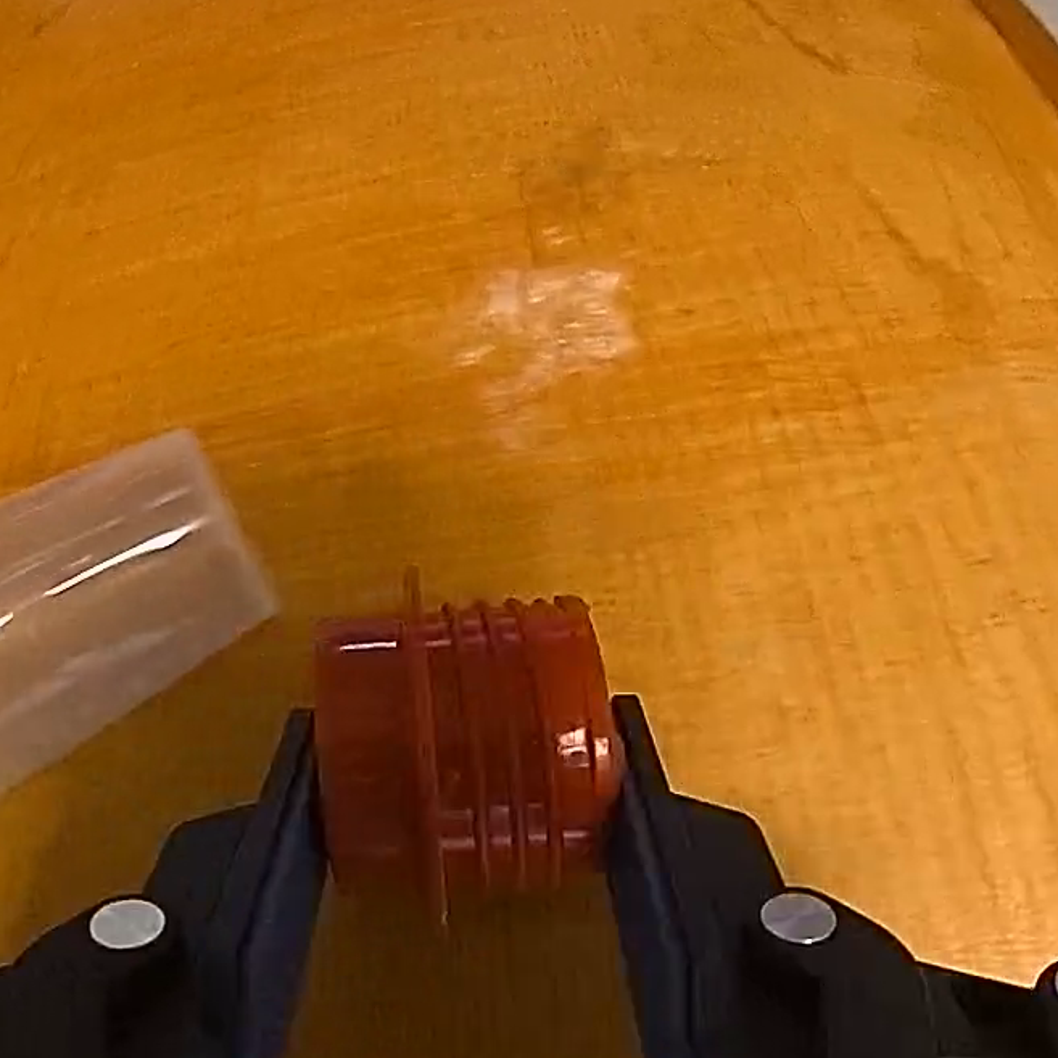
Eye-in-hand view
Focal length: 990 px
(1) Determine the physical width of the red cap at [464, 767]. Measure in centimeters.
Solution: 3 centimeters
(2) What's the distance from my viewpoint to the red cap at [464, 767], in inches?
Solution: 4 inches
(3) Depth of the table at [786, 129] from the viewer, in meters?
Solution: 0.20 meters
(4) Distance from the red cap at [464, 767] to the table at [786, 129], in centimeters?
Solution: 16 centimeters
